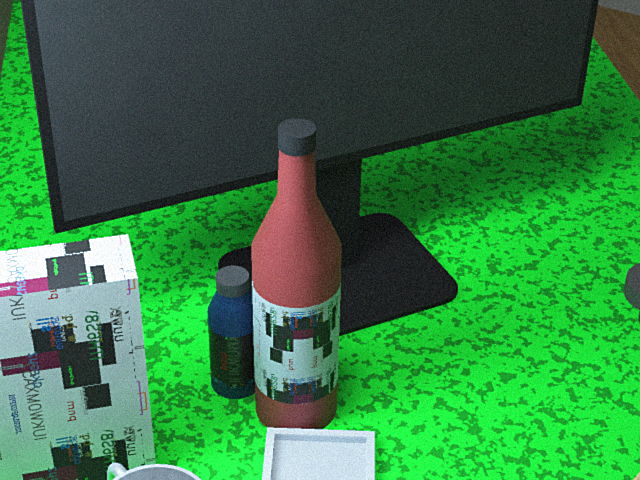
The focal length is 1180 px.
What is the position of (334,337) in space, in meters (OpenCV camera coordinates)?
(0.013, 0.085, 1.029)

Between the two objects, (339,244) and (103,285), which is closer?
(103,285)

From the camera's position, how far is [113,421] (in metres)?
0.982

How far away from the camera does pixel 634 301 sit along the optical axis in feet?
4.021

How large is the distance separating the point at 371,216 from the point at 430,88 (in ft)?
0.718

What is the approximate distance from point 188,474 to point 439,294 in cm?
40.2

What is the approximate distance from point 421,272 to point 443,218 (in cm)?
12.0

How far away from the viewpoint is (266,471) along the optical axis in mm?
1021

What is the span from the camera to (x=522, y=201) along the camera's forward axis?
138.5cm

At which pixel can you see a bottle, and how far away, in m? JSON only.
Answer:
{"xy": [231, 334], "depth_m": 1.062}

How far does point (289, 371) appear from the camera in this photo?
1026mm

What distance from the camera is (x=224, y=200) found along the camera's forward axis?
1.378 metres

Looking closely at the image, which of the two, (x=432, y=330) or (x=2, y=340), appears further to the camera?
(x=432, y=330)

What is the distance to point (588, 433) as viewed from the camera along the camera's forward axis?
3.542 ft

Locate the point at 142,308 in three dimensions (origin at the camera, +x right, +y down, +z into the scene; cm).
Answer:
(-18.3, 7.1, 121.6)

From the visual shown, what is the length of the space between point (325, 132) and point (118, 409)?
33.9 cm

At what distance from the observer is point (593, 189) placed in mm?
1408

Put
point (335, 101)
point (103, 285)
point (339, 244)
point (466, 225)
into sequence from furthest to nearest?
1. point (466, 225)
2. point (335, 101)
3. point (339, 244)
4. point (103, 285)
